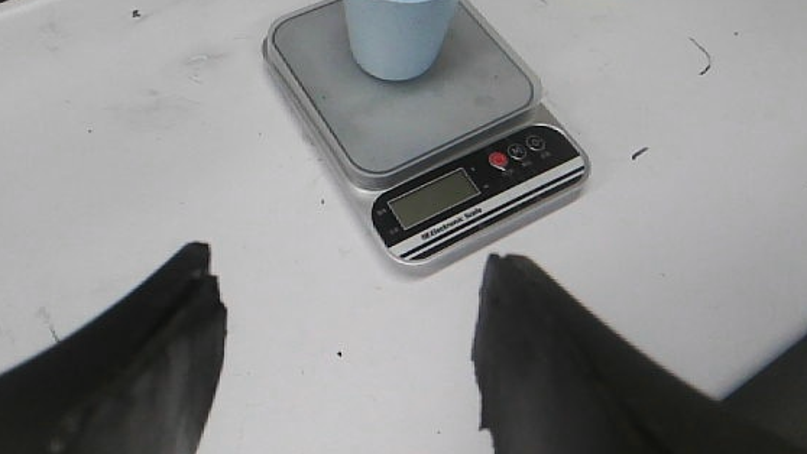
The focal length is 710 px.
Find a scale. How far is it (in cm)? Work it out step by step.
Position in the image: (450, 156)
Endpoints: (333, 165), (515, 53)
Apparent span = √((515 − 333)² + (165 − 53)²) = 214 px
Actual span ≈ 14.4 cm
Depth = focal length × actual span / apparent span = 710 × 14.4 / 214 = 47.8 cm
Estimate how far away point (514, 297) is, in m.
0.106
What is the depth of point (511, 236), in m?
0.432
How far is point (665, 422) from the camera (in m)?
0.072
